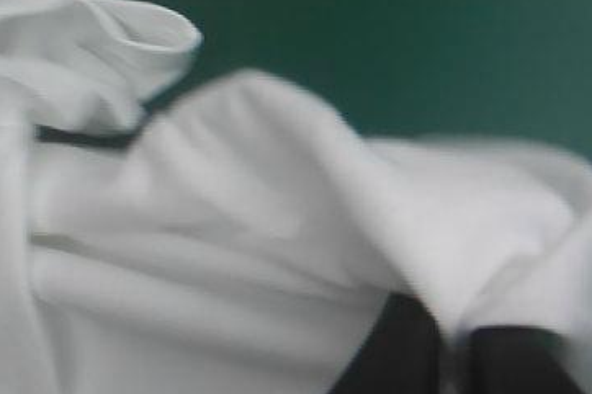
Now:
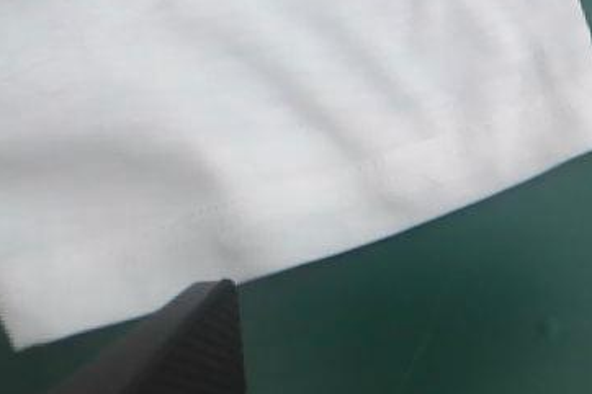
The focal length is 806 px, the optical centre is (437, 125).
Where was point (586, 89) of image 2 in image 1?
out of view
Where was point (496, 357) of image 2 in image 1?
out of view
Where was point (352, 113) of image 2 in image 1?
out of view
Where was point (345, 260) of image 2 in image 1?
out of view
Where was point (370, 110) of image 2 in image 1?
out of view
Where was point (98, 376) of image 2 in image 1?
on the gripper
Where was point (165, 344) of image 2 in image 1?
on the gripper
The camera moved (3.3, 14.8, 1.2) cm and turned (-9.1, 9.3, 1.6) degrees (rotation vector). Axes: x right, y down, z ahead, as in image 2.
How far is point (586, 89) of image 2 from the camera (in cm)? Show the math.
In image 1: out of view, so can't triangulate
Estimated depth ≈ 24.6 cm
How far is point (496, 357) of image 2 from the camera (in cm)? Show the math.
In image 1: out of view, so can't triangulate
Estimated depth ≈ 23.5 cm
